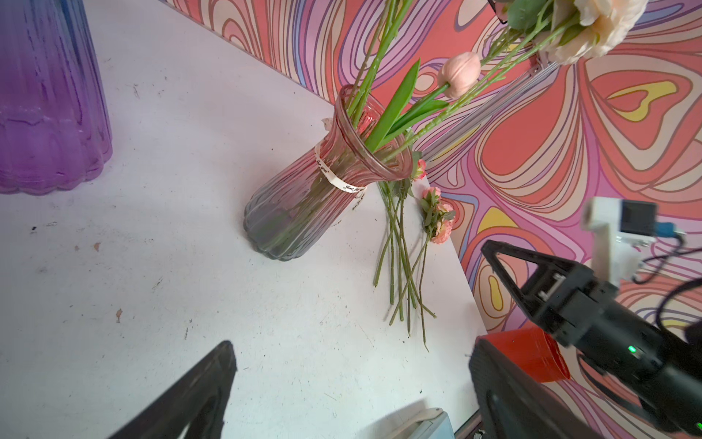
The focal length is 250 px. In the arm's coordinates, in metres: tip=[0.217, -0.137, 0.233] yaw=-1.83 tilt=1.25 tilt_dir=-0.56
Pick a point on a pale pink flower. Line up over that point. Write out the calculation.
Pale pink flower: pixel (459, 72)
Going straight down, the gripper lands at: (185, 396)
Offset right in the image ≈ 0.073 m
Offset up in the image ≈ 0.222 m
Image right, in the arm's axes = (cos(yaw), sin(yaw)) = (cos(-1.83), sin(-1.83)) = (-0.256, -0.967)
Image up, in the arm's axes = (-sin(yaw), cos(yaw)) = (0.967, -0.256)
Move = offset right · image right + offset up · image up = 0.073 · (-0.256, -0.967) + 0.222 · (0.967, -0.256) = (0.196, -0.127) m
Goal = tip + move = (0.217, -0.137) + (0.196, -0.127) = (0.413, -0.264) m
Length of the move = √(0.196² + (-0.127)²) = 0.234 m
Lined up before the move (within 0.02 m)? 0.234 ≥ 0.02, so no
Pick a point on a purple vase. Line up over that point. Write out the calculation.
Purple vase: pixel (71, 127)
Going straight down, the gripper lands at: (185, 396)
Offset right in the image ≈ -0.156 m
Offset up in the image ≈ 0.150 m
Image right, in the arm's axes = (cos(yaw), sin(yaw)) = (cos(-1.83), sin(-1.83)) = (-0.256, -0.967)
Image up, in the arm's axes = (-sin(yaw), cos(yaw)) = (0.967, -0.256)
Move = offset right · image right + offset up · image up = -0.156 · (-0.256, -0.967) + 0.150 · (0.967, -0.256) = (0.185, 0.112) m
Goal = tip + move = (0.217, -0.137) + (0.185, 0.112) = (0.402, -0.025) m
Length of the move = √(0.185² + 0.112²) = 0.216 m
Lined up before the move (within 0.02 m)? 0.216 ≥ 0.02, so no
